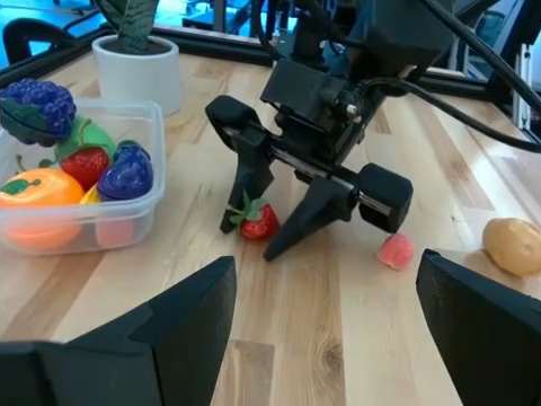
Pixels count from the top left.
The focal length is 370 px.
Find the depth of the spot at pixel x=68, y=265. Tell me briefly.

Depth: 26.3 centimetres.

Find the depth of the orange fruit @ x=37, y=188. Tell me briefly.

Depth: 24.9 centimetres.

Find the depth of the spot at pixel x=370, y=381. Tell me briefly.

Depth: 21.6 centimetres.

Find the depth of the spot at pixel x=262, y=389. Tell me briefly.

Depth: 20.7 centimetres.

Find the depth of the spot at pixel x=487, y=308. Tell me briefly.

Depth: 7.1 centimetres.

